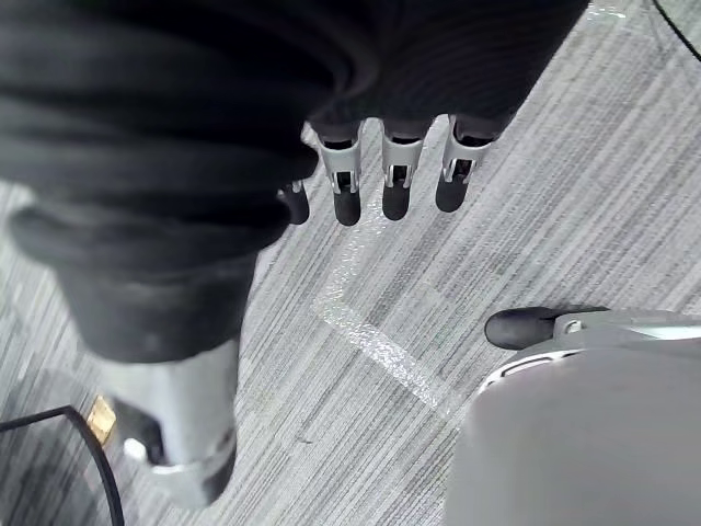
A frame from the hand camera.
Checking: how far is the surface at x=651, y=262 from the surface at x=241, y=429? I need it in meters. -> 0.829 meters
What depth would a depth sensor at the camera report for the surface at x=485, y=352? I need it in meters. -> 0.577 meters
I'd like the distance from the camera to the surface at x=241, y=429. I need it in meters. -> 0.755 meters
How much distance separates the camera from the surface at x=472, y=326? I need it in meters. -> 0.588 meters
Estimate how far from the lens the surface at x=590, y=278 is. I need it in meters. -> 0.522 meters
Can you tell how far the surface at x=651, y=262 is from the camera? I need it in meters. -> 0.495 meters
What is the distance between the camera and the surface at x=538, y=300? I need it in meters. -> 0.549 meters
